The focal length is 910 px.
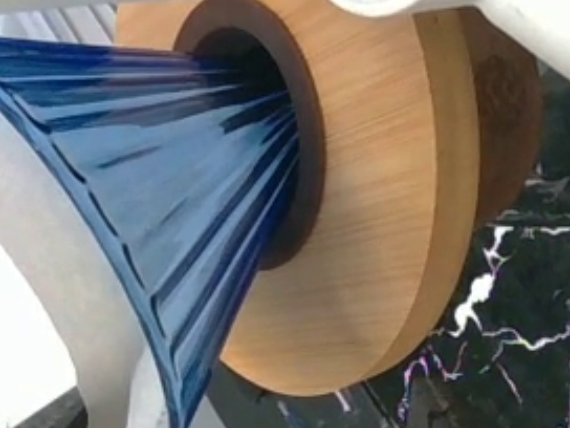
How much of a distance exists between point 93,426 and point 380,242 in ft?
0.229

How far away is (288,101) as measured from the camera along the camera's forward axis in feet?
0.622

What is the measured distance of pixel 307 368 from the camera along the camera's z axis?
20.0 cm

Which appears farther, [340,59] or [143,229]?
[340,59]

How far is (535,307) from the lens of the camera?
32.8 cm

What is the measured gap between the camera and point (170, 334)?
13.7cm

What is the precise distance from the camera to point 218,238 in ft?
0.514

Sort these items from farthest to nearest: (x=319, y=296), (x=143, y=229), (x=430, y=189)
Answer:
(x=319, y=296) → (x=430, y=189) → (x=143, y=229)

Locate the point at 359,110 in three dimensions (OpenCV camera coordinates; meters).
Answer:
(0.014, -0.019, 0.171)

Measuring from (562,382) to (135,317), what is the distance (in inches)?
9.09

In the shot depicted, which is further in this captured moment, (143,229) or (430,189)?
(430,189)

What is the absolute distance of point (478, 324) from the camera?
1.157ft

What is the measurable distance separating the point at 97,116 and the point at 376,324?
0.225 feet

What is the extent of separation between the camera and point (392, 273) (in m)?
0.171

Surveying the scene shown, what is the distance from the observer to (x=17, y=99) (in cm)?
13.7

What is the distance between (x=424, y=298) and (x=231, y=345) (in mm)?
67

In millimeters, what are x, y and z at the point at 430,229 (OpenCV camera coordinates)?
(26, 3, 162)

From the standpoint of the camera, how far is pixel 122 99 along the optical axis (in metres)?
0.154

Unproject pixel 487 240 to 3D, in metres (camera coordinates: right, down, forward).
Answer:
(0.076, 0.010, 0.341)

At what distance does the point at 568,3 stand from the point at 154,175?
6.8cm

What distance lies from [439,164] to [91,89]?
0.060 meters

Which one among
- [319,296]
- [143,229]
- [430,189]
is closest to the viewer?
[143,229]
